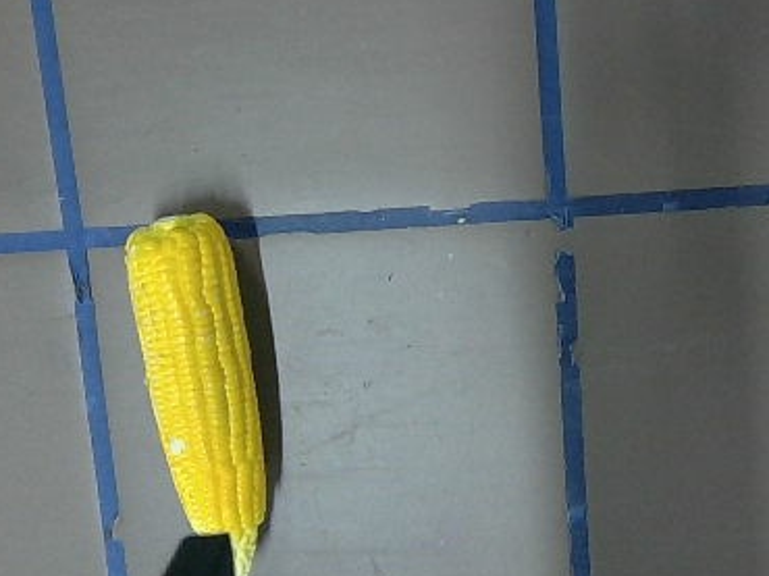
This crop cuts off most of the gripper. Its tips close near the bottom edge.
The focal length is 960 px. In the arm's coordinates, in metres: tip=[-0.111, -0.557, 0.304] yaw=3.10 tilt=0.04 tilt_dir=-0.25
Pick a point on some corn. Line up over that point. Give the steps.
Corn: pixel (196, 381)
Where the gripper would land: (501, 255)
Error right in the picture ≈ -0.143 m
Error up in the picture ≈ -0.051 m
Picture right, in the arm's axes = (cos(yaw), sin(yaw)) = (cos(3.10), sin(3.10)) = (-0.999, 0.042)
Picture up, in the arm's axes = (-sin(yaw), cos(yaw)) = (-0.042, -0.999)
Move = error right × picture right + error up × picture up = -0.143 × (-0.999, 0.042) + (-0.051) × (-0.042, -0.999) = (0.145, 0.045) m
New position = tip + move = (-0.111, -0.557) + (0.145, 0.045) = (0.034, -0.512) m
Length of the move = √(0.145² + 0.045²) = 0.152 m
Lined up already (within 0.02 m)? 0.152 ≥ 0.02, so no
